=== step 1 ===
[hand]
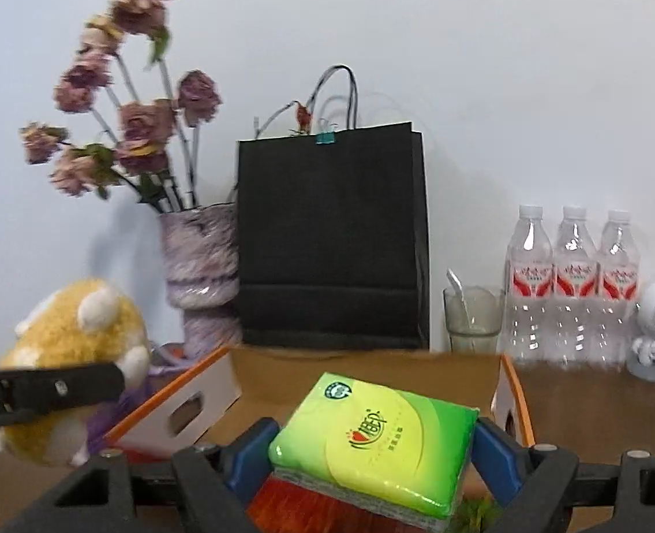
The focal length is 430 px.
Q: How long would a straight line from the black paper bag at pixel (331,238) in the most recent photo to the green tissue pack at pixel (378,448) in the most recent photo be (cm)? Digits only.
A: 43.9
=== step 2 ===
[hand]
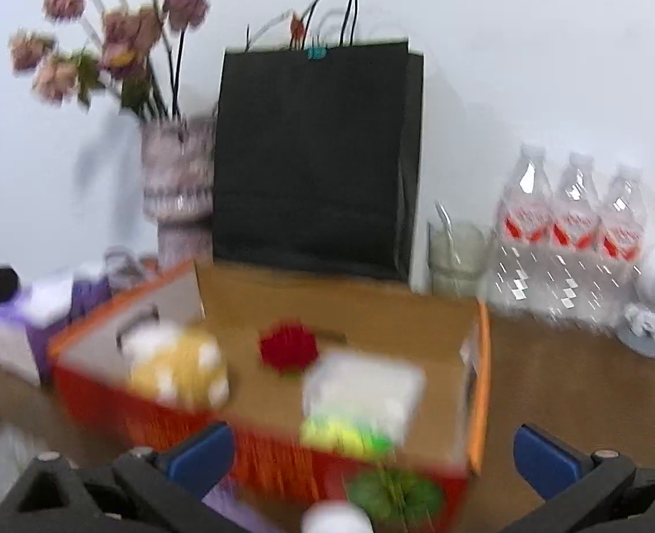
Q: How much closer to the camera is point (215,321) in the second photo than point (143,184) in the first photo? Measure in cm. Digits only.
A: 11.3
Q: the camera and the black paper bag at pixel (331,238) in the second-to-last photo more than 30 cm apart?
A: yes
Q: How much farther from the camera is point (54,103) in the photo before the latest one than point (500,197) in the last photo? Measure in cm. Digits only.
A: 30.9
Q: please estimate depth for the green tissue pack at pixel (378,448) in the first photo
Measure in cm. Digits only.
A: 11.6
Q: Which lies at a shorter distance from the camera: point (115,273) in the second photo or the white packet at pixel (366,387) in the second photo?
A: white packet at pixel (366,387) in the second photo
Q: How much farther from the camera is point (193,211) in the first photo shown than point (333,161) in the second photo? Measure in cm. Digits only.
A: 10.9
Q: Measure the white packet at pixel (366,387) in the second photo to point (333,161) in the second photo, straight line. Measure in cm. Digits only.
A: 27.6
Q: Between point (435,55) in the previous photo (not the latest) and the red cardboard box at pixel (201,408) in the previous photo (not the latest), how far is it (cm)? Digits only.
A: 55.8
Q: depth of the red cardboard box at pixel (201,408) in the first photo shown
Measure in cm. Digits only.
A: 43.7
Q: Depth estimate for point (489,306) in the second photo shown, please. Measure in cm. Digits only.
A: 53.4
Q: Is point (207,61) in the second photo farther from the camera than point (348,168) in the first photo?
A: yes
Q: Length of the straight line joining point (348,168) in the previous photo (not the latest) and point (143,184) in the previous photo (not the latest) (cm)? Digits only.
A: 31.9
